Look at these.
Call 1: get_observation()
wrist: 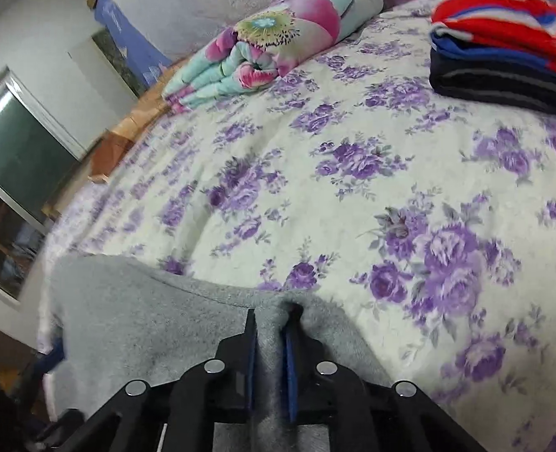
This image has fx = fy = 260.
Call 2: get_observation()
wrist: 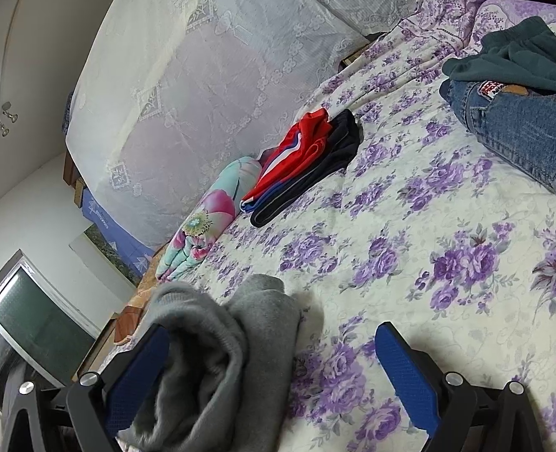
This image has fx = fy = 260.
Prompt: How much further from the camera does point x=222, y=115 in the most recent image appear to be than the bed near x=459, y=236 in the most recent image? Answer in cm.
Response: 73.8 centimetres

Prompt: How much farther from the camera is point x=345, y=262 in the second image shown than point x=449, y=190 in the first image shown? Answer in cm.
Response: 9.4 centimetres

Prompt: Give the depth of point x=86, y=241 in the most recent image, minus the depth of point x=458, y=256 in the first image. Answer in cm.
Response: 154.5 centimetres

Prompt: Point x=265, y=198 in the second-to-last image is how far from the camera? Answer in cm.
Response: 18.8 centimetres

